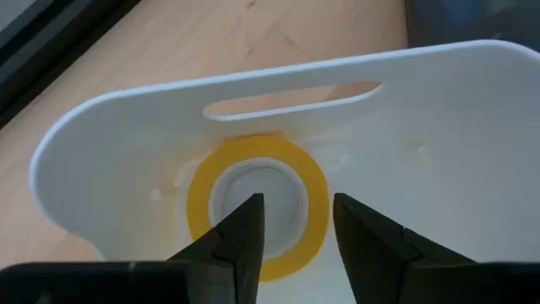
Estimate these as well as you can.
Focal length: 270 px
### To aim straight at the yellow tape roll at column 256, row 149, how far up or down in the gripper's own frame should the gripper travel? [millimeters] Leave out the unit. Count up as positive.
17

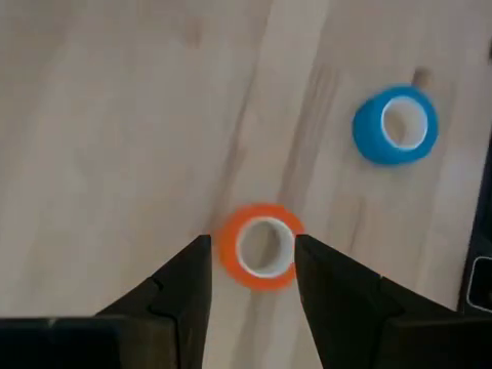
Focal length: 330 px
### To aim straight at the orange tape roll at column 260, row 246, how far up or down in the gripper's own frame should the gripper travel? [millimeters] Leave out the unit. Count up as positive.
-76

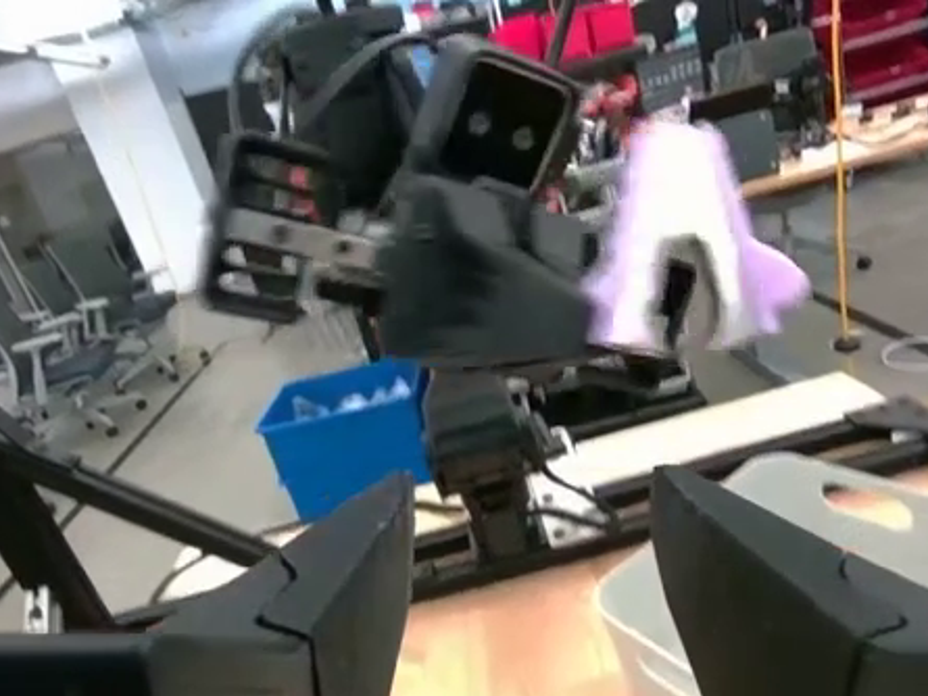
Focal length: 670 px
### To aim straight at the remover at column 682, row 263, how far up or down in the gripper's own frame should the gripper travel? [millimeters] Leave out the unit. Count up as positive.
27

